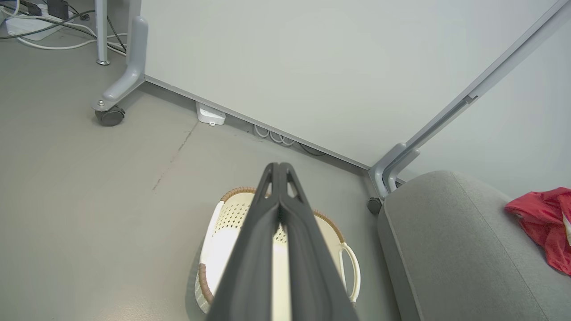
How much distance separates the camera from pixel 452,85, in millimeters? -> 680mm
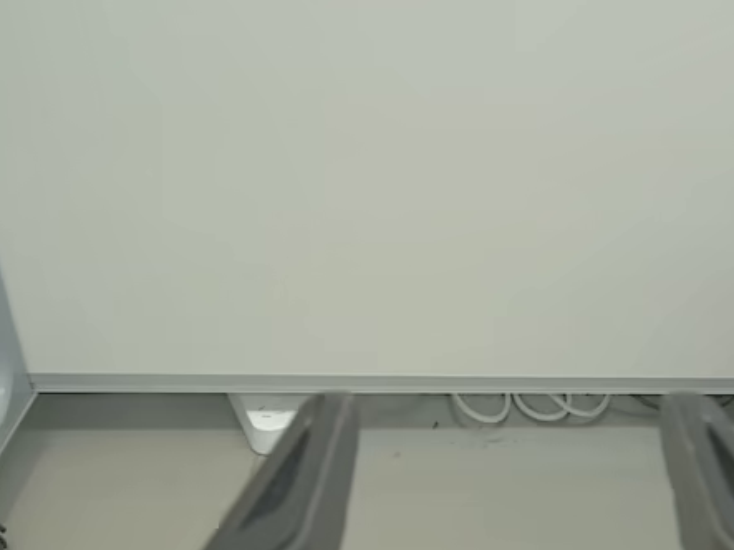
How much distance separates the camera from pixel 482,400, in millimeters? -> 885mm
